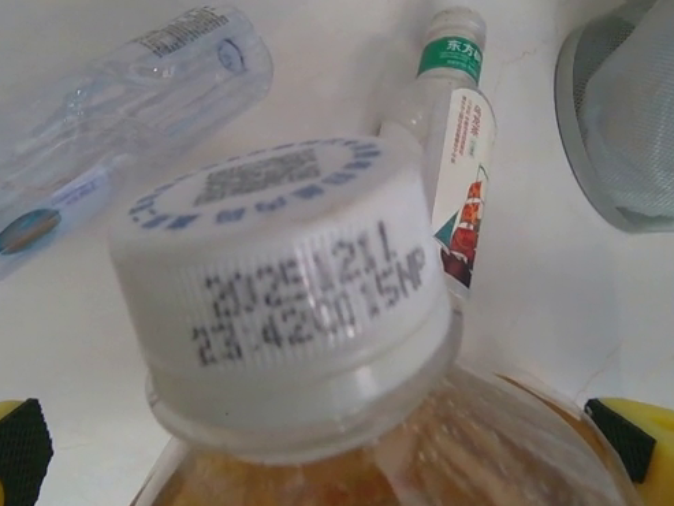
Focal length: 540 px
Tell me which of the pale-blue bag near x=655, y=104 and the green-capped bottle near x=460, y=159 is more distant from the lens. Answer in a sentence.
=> Between the pale-blue bag near x=655, y=104 and the green-capped bottle near x=460, y=159, the more distant from the lens is the pale-blue bag.
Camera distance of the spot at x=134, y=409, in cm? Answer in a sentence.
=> The distance from the camera to the spot at x=134, y=409 is 24 cm.
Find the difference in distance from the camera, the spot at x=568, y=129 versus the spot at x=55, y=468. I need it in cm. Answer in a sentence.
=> The depth of the spot at x=568, y=129 exceeds that of the spot at x=55, y=468 by 25 cm.
